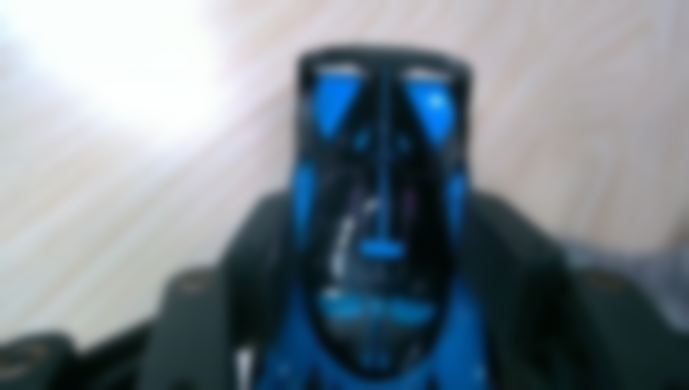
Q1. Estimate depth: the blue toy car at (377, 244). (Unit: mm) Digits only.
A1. 86

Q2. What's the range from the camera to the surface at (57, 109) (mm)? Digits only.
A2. 166

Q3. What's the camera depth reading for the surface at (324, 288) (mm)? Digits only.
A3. 86

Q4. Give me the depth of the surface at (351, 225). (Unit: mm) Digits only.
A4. 89

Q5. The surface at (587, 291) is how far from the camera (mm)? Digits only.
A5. 60

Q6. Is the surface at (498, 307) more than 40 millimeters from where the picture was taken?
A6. yes

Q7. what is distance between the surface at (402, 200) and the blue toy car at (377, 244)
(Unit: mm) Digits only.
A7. 14

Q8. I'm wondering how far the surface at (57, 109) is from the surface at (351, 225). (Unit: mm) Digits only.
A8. 165

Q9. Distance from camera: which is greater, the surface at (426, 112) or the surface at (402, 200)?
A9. surface at (426, 112)

